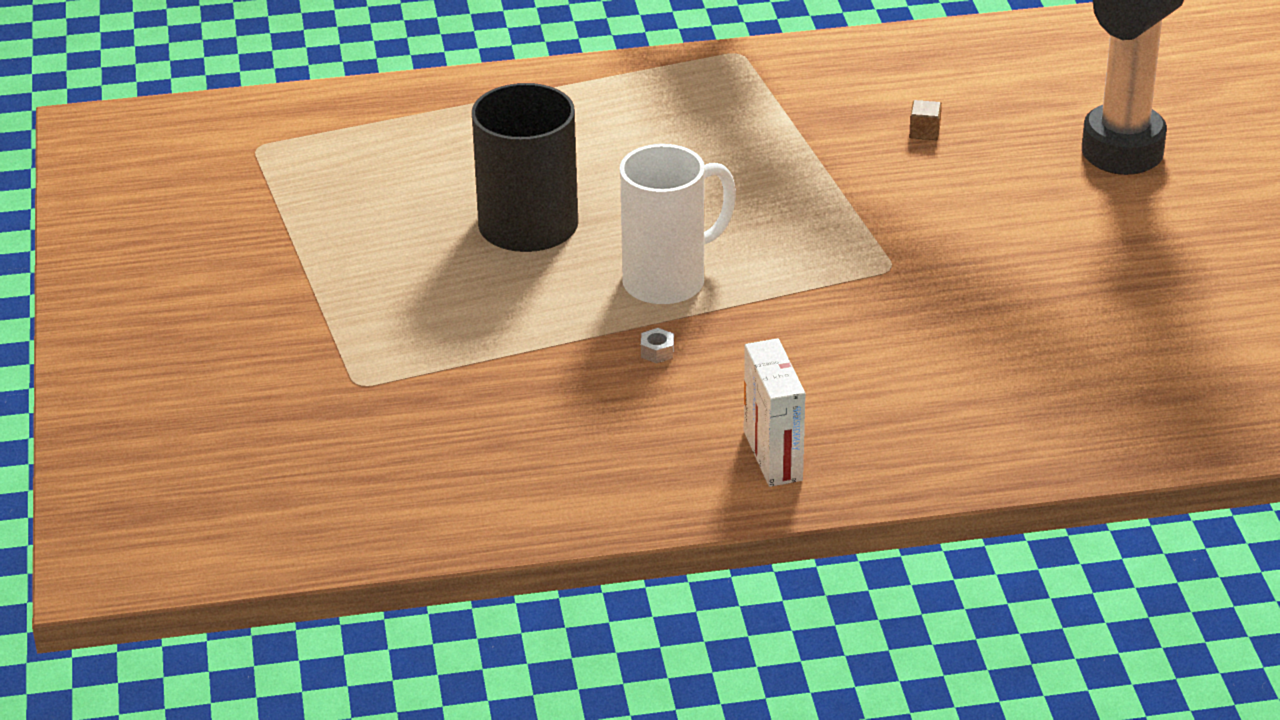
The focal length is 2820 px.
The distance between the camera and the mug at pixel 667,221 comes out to 2.27 meters.
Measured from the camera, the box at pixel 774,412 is 2.10 meters away.
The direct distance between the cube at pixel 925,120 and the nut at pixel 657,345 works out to 0.39 meters.
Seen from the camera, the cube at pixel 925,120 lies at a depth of 2.50 meters.
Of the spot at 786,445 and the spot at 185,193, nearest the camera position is the spot at 786,445.
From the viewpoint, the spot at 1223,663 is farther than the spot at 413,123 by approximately 0.77 meters.
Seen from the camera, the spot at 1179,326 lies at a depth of 2.29 meters.
